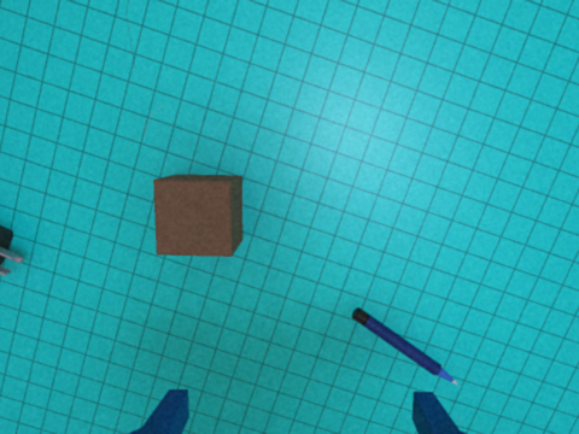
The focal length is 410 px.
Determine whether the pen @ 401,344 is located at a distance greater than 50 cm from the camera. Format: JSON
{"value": false}

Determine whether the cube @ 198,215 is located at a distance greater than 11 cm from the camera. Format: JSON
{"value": true}

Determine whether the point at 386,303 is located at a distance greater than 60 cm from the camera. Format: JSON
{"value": false}

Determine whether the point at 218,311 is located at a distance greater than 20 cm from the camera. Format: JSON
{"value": true}

